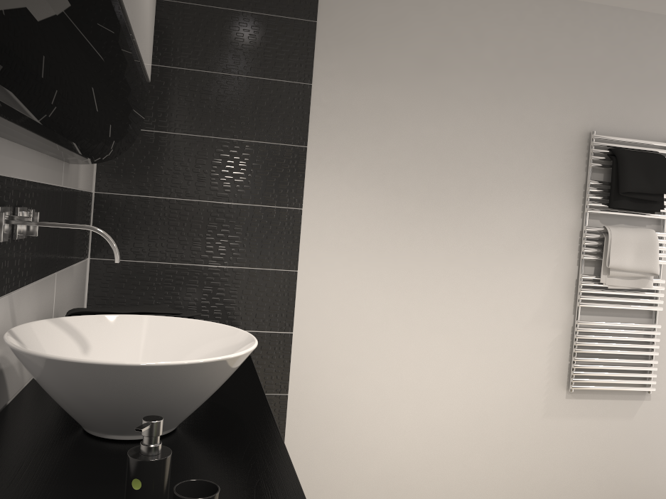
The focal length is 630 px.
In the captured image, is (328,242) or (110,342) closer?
(110,342)

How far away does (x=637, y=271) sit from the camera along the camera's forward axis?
3.11 m

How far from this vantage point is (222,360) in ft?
4.30

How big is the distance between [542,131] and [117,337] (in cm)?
226

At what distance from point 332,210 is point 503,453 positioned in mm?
1463

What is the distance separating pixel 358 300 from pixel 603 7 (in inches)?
74.0

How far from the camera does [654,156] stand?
3.10m

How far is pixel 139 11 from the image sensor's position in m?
1.45

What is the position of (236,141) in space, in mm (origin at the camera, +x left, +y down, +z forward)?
(424, -475, 2743)

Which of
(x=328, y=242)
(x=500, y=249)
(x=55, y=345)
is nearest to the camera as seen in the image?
(x=55, y=345)

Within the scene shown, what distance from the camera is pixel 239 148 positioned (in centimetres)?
275

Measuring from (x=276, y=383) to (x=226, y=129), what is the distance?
1.15m

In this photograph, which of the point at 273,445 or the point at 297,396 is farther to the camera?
the point at 297,396

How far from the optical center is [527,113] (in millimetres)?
3039

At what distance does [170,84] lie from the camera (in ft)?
8.76

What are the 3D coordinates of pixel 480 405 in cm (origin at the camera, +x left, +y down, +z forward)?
(-71, 75, 307)

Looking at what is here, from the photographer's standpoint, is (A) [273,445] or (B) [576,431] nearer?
(A) [273,445]

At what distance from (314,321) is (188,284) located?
0.59m

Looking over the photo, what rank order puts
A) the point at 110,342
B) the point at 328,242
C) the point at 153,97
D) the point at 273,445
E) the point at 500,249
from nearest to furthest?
1. the point at 273,445
2. the point at 110,342
3. the point at 153,97
4. the point at 328,242
5. the point at 500,249

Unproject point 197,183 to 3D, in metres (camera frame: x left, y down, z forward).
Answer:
(0.59, -0.29, 2.72)

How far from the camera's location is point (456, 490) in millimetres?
3074

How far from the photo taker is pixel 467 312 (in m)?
3.03

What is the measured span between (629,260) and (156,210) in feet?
7.36
